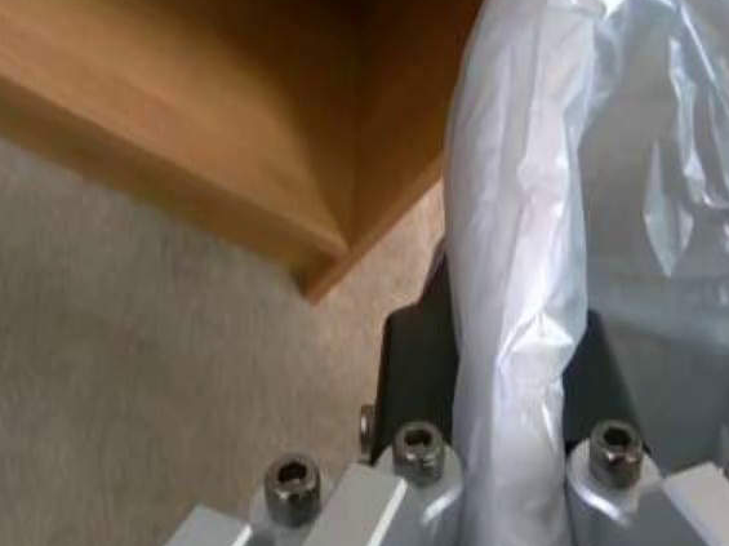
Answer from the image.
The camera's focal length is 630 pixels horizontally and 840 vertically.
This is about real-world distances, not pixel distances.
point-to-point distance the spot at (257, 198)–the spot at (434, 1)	161 mm
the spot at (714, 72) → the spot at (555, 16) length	57 mm
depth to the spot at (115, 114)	388 mm
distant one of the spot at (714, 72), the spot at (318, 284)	the spot at (318, 284)
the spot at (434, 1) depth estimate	444 mm
